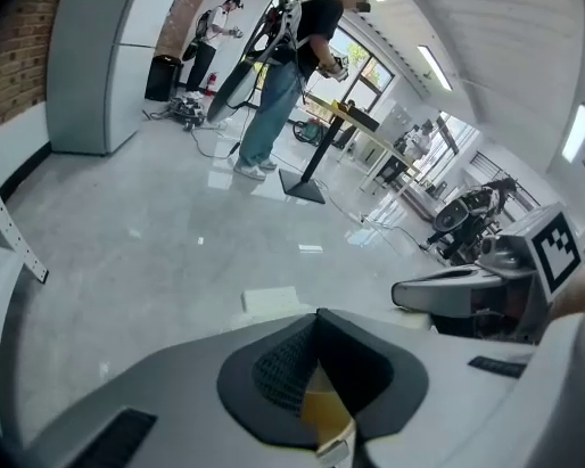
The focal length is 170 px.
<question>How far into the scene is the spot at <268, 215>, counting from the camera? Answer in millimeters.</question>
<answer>1062 millimeters from the camera.</answer>
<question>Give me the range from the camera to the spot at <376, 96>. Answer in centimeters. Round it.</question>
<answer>About 351 centimeters from the camera.</answer>
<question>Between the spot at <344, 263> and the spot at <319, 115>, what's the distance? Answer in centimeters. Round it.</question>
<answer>Around 404 centimeters, point to point.</answer>
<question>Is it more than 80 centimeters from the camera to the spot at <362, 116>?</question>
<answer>yes</answer>
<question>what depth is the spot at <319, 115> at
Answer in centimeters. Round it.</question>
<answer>Its depth is about 365 centimeters.</answer>
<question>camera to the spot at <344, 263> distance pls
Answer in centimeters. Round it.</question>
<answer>Roughly 105 centimeters from the viewpoint.</answer>
